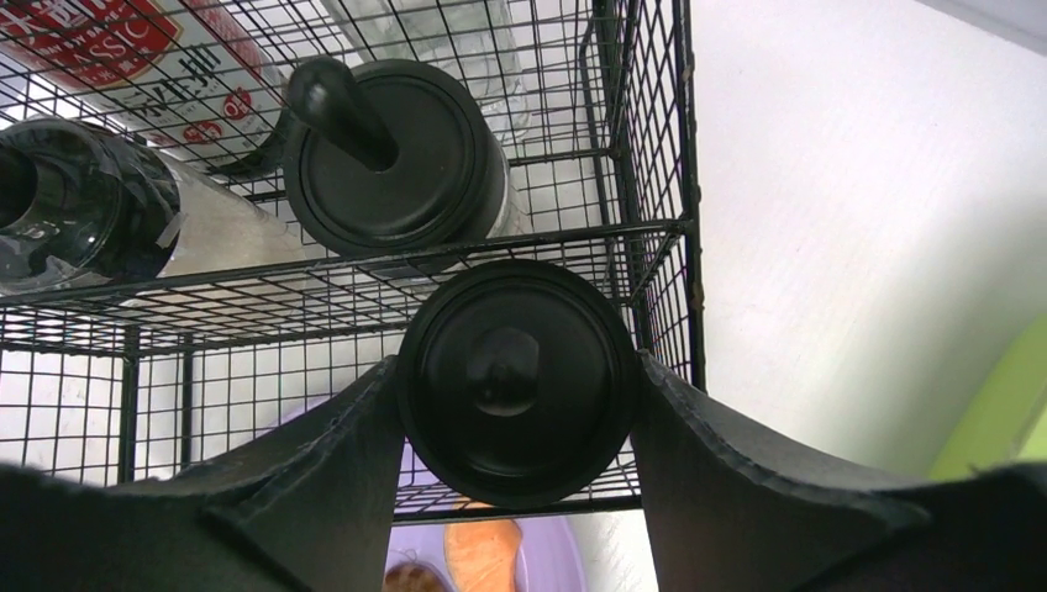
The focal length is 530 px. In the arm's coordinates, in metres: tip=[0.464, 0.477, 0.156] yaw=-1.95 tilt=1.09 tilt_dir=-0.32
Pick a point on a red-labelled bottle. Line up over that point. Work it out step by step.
Red-labelled bottle: pixel (158, 61)
Spot straight below the gripper: (520, 364)
Gap right in the picture ≈ -0.129 m
Gap up in the picture ≈ 0.107 m
Picture right, in the arm's axes = (cos(yaw), sin(yaw)) = (cos(-1.95), sin(-1.95)) = (-0.370, -0.929)
Picture up, in the arm's axes = (-sin(yaw), cos(yaw)) = (0.929, -0.370)
Move = gap right * picture right + gap up * picture up = -0.129 * (-0.370, -0.929) + 0.107 * (0.929, -0.370) = (0.147, 0.080) m
Goal = tip + move = (0.464, 0.477) + (0.147, 0.080) = (0.611, 0.557) m
Distance to move = sqrt(0.147^2 + 0.080^2) = 0.167 m
Lined up before moving (within 0.02 m)? 0.167 >= 0.02, so no
